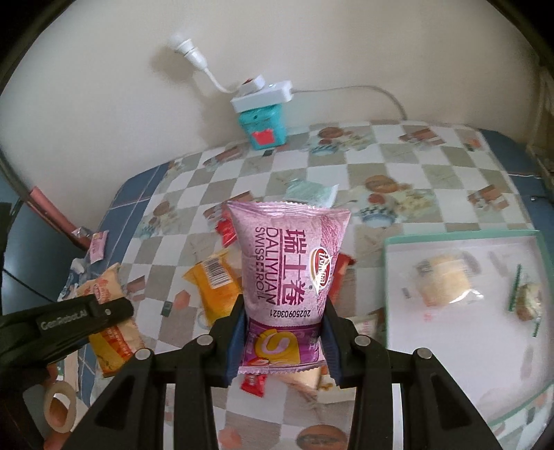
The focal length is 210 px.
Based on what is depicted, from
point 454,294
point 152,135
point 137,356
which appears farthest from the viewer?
point 152,135

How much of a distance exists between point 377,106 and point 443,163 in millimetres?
188

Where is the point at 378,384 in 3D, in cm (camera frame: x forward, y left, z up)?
(5.0, -3.1, -4.4)

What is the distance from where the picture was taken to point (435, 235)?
0.198 m

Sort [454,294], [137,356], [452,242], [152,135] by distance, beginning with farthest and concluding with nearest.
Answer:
[152,135] → [452,242] → [454,294] → [137,356]

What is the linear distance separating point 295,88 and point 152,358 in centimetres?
46.4

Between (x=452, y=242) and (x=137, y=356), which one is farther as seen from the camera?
(x=452, y=242)

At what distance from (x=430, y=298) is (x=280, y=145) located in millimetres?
382

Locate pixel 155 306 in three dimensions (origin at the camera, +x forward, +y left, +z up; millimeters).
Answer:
(285, 198, -100)

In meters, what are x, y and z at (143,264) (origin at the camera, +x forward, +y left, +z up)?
(0.342, 0.261, -0.039)

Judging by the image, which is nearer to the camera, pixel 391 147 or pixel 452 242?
pixel 452 242

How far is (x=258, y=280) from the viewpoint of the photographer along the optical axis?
92 millimetres

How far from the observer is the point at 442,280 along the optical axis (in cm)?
15.5

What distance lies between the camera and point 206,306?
21.6 cm

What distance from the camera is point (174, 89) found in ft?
1.145

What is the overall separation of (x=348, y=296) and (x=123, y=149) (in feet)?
2.413

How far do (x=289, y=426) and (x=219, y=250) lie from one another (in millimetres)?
250

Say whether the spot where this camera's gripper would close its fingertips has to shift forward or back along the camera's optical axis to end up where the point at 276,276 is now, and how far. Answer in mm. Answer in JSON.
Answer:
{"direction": "back", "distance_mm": 38}

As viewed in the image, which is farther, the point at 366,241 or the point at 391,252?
the point at 366,241

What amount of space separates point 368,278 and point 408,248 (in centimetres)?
5.9

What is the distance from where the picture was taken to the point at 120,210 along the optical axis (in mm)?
497

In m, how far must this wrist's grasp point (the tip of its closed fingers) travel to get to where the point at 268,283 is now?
0.043

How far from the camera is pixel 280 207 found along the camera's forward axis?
100 millimetres

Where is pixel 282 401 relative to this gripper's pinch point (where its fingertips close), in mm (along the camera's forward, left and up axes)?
(50, -1, -129)

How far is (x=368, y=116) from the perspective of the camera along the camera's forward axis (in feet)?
1.230

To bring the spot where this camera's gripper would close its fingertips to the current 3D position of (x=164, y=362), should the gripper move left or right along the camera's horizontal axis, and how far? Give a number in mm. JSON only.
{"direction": "left", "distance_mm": 47}

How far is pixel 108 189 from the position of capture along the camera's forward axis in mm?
663
